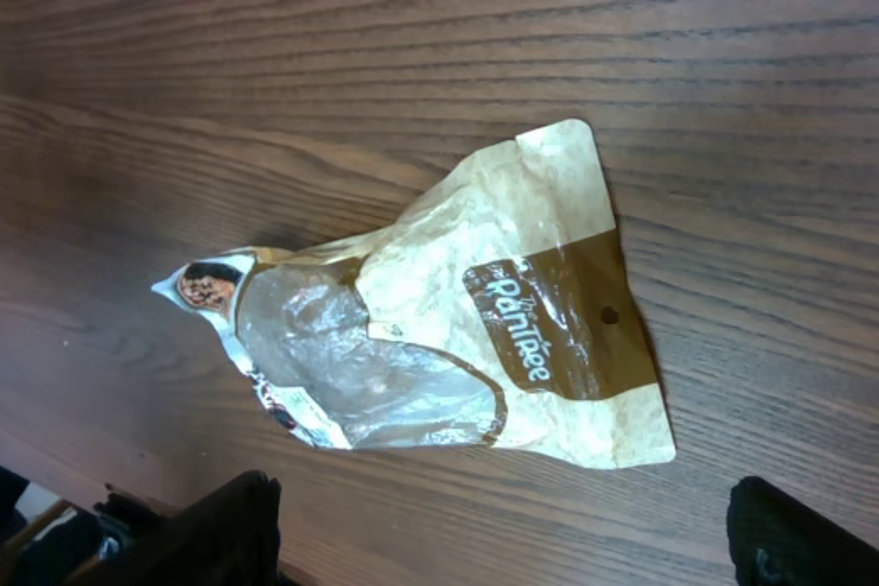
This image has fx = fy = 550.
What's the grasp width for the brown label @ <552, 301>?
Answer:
6.1 cm
